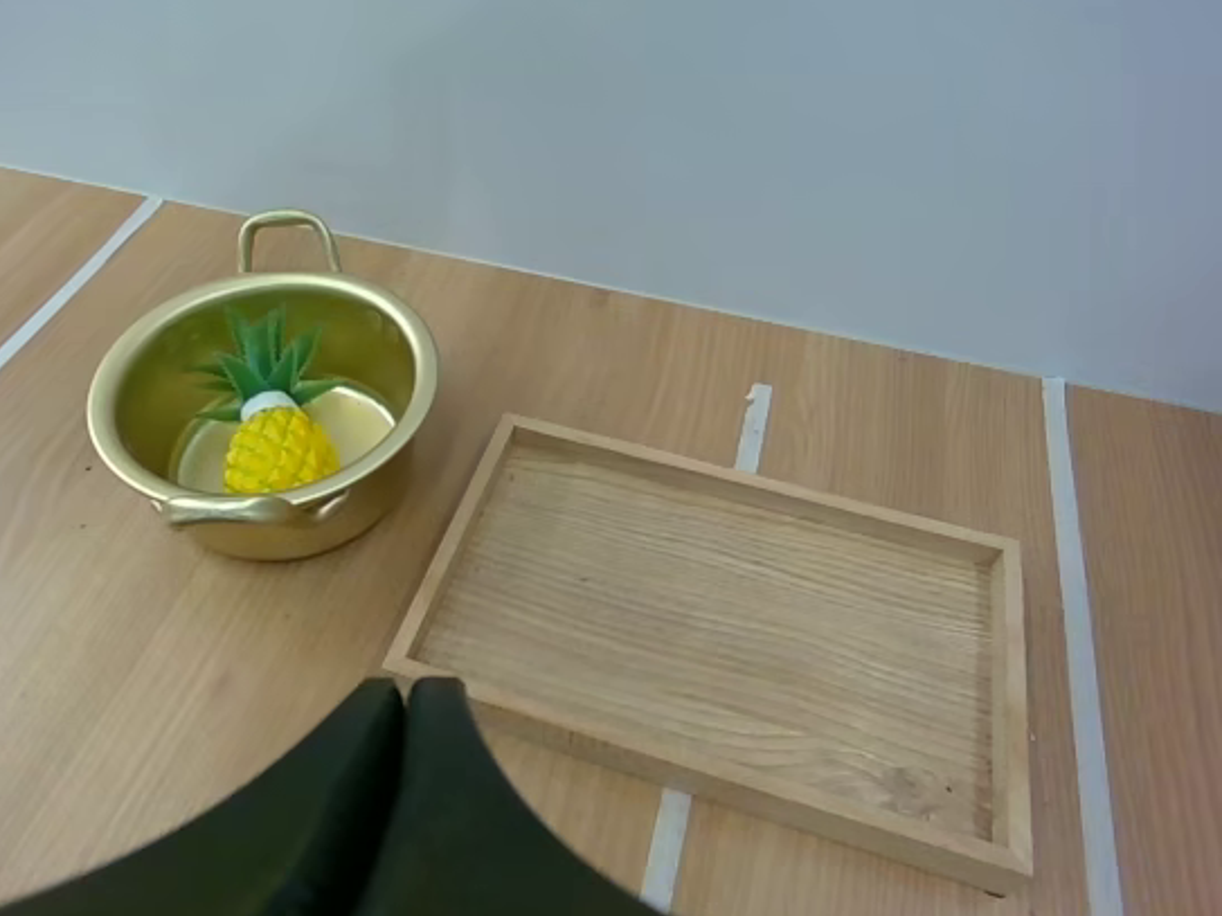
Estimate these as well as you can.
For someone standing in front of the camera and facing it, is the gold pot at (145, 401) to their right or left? Right
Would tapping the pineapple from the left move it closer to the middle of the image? Yes
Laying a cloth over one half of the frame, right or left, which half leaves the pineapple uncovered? Right
